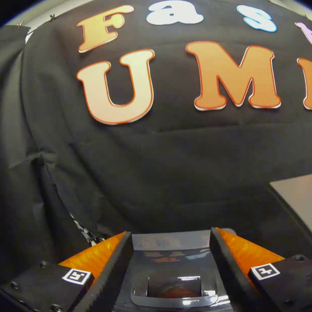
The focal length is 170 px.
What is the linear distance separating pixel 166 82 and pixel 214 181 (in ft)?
1.65

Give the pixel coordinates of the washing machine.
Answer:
[173,303]

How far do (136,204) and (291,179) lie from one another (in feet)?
2.23

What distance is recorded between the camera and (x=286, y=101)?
19.68 inches

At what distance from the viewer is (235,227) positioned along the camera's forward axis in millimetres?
765

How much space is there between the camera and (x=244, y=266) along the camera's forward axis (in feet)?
0.22

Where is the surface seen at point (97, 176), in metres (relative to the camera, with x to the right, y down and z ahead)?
(-0.282, 0.107, 0.759)

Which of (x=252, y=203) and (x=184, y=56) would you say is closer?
(x=184, y=56)

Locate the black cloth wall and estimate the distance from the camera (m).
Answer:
(166, 162), 0.673 m

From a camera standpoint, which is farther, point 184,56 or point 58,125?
point 58,125

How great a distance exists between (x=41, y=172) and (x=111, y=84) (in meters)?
0.54

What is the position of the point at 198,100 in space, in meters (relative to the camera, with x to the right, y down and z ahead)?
(0.150, -0.235, 0.560)

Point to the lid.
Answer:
[173, 277]

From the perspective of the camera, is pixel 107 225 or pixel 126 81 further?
pixel 107 225

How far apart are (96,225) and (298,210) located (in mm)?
987

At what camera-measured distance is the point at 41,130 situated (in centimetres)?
62.5

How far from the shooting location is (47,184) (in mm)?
653

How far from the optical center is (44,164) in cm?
64.2

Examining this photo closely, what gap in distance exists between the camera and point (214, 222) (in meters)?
0.77

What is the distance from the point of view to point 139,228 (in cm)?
85.1
